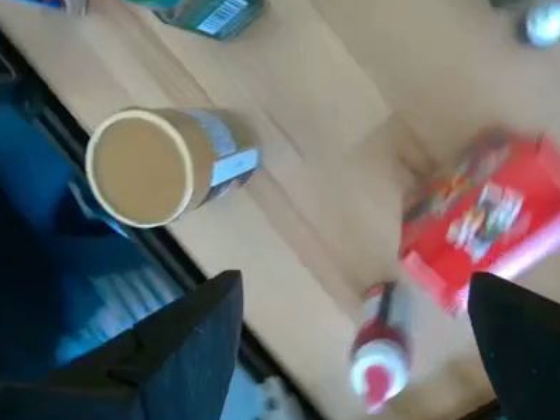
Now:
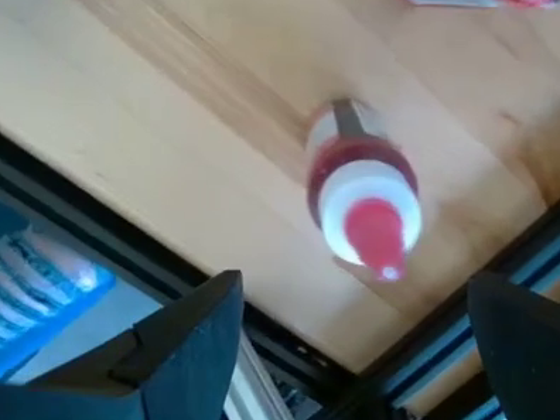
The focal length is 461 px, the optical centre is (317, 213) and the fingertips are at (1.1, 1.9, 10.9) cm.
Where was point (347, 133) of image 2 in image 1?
[380, 319]
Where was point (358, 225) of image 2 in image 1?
[371, 378]
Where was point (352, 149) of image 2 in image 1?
[380, 332]
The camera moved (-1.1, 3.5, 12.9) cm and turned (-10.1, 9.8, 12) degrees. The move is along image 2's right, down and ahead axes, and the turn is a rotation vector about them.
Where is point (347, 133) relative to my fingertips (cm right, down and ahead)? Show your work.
Same point in image 1: (380, 319)
Lens distortion: small
Corrected for the turn = (380, 319) rotated by (10.1, -9.8, -12) degrees = (312, 229)
Shift in y = 229 - 133 = 96 px
Pixels from centre = 229 - 213 = 16 px
Depth = (focal length * move down - pixels from centre * move ahead) / shift = (461 * 3.5 - 16 * 12.9) / 96 = (1613.5 - 206.4) / 96 = 1407.1 / 96 = 14.7 cm
Right of the camera = (x - centre x) * depth / focal length = (347 - 317) * 14.7 / 461 = 1.0 cm
Down from the camera = (y - centre y) * depth / focal length = (133 - 213) * 14.7 / 461 = -2.6 cm
Offset = (right, down, depth) - fingertips = (1.0, -2.6, 14.7) - (1.1, 1.9, 10.9) = (-0.1, -4.5, 3.8) cm
Between the fingers? no
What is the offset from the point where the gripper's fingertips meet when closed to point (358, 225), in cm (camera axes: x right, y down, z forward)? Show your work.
Same point in image 1: (371, 378)
Lens distortion: small
Corrected for the turn = (371, 378) rotated by (10.1, -9.8, -12) degrees = (315, 284)
Shift in y = 284 - 225 = 59 px
Pixels from centre = 284 - 213 = 71 px
Depth = (focal length * move down - pixels from centre * move ahead) / shift = (461 * 3.5 - 71 * 12.9) / 59 = (1613.5 - 915.9) / 59 = 697.6 / 59 = 11.8 cm
Right of the camera = (x - centre x) * depth / focal length = (358 - 317) * 11.8 / 461 = 1.0 cm
Down from the camera = (y - centre y) * depth / focal length = (225 - 213) * 11.8 / 461 = 0.3 cm
Offset = (right, down, depth) - fingertips = (1.0, 0.3, 11.8) - (1.1, 1.9, 10.9) = (-0.1, -1.6, 0.9) cm
Between the fingers? maybe
